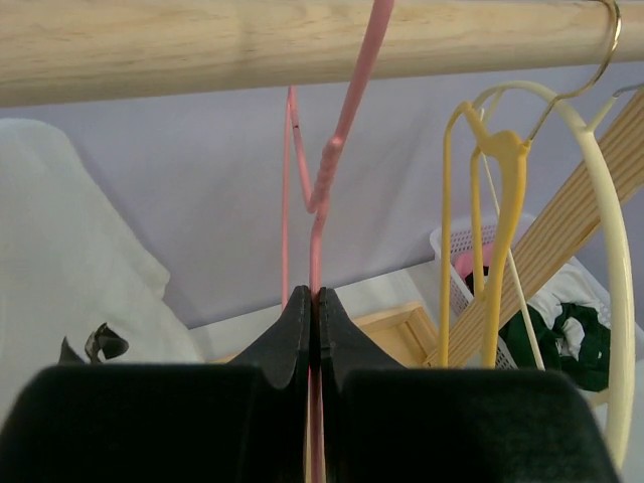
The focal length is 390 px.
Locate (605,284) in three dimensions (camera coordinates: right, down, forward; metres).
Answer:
(0.629, 0.087, 0.867)

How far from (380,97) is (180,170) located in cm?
24.3

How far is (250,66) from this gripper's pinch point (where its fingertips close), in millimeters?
84

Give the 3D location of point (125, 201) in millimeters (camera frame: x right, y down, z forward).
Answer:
(-217, -47, 426)

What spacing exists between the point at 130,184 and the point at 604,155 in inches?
17.55

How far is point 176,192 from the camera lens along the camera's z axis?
44.4cm

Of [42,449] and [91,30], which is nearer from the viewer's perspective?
[42,449]

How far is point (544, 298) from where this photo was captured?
0.62m

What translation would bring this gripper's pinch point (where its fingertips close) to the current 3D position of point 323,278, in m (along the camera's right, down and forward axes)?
(0.002, 0.041, 0.572)

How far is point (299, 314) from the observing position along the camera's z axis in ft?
0.36

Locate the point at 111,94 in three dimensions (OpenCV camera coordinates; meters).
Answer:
(-0.066, -0.047, 0.121)

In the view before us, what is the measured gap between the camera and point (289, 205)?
0.54 meters

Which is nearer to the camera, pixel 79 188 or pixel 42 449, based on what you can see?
pixel 42 449

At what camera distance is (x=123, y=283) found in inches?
14.89

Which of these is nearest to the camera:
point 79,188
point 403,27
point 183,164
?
point 403,27

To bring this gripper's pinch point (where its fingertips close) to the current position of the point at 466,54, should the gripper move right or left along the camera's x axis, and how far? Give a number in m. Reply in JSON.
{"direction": "right", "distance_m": 0.060}

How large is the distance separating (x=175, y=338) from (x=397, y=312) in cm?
36.6

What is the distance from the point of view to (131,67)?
116mm

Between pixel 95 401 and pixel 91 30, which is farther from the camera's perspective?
pixel 91 30

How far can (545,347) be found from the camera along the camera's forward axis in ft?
1.92

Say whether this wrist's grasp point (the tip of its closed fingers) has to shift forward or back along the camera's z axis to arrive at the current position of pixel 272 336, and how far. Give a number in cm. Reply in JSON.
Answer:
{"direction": "back", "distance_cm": 5.5}

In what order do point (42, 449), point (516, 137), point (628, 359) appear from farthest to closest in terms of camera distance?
point (516, 137), point (628, 359), point (42, 449)

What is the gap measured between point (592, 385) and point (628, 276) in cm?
44.0

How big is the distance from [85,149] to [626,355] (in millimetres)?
442

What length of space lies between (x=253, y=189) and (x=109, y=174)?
16.0 cm

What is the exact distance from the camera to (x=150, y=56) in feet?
0.38

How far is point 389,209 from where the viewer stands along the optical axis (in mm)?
639
